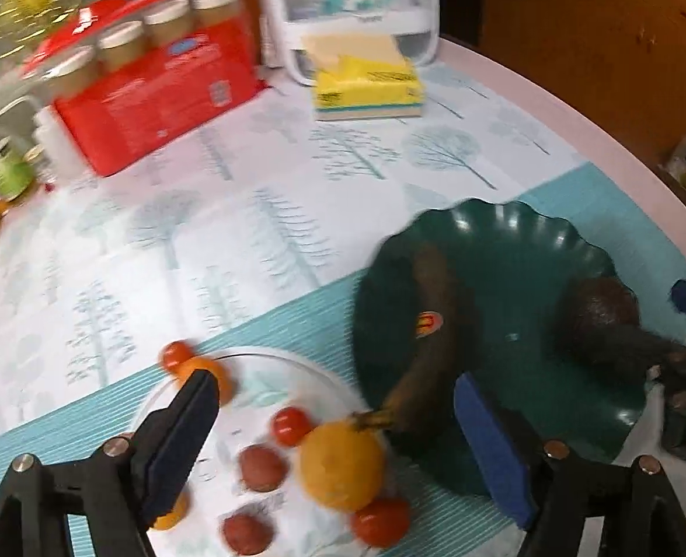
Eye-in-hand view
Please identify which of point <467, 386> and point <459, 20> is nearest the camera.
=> point <467, 386>
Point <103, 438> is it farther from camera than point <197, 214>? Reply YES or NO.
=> NO
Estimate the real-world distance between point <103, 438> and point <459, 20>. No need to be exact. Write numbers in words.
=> two hundred eighty-one centimetres
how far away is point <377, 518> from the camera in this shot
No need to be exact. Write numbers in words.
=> seventeen centimetres
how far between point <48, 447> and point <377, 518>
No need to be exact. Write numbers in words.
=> twenty-nine centimetres
